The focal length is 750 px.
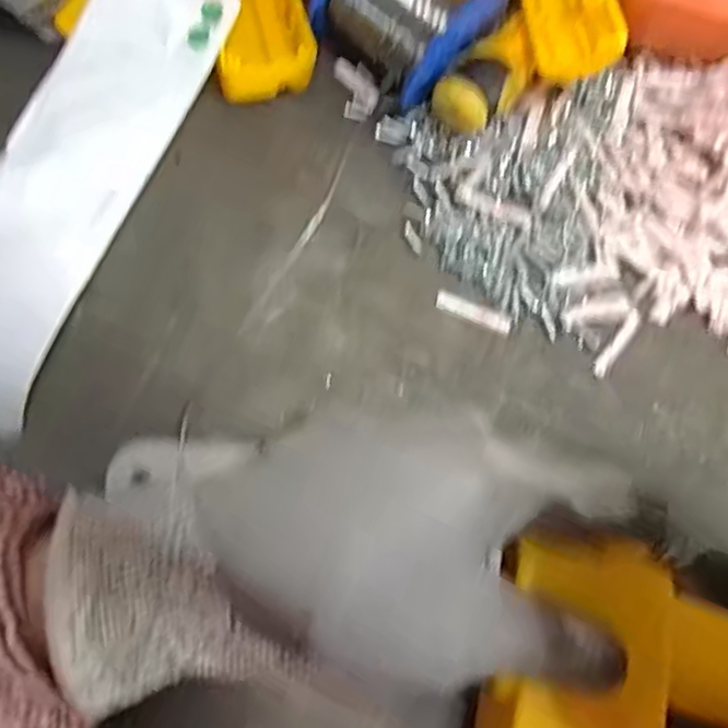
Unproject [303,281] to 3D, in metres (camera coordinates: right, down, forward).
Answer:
(-0.027, -0.037, 0.324)

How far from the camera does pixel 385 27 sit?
0.30 meters

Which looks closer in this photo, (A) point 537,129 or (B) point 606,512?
(B) point 606,512

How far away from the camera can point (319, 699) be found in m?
0.30

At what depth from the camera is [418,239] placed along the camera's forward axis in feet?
1.09

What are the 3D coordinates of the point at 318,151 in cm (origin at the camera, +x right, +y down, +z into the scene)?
(-2.1, -9.8, 33.3)

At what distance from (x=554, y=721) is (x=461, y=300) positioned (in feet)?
0.49

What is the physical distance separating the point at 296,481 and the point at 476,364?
11.6 cm

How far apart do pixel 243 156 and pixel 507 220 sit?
12.0 centimetres

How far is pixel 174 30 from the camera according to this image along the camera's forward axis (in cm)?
30.3

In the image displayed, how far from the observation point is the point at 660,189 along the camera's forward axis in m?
0.34

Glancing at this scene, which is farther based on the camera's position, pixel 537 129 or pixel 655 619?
pixel 537 129

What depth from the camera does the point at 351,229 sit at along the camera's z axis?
33.0 cm

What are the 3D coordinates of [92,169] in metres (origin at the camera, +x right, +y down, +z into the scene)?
(-0.114, -0.082, 0.293)

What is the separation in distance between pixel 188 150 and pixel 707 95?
221 millimetres

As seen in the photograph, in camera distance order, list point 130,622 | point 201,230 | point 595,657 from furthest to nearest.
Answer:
1. point 201,230
2. point 595,657
3. point 130,622

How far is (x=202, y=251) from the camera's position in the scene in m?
0.31

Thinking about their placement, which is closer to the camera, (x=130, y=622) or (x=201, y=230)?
(x=130, y=622)

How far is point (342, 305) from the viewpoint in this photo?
0.33 meters

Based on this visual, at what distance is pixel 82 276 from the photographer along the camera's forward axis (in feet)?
0.94

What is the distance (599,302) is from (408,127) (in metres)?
0.11

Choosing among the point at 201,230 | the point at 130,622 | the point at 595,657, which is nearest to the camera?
the point at 130,622

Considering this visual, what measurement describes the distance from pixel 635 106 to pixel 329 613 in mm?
259
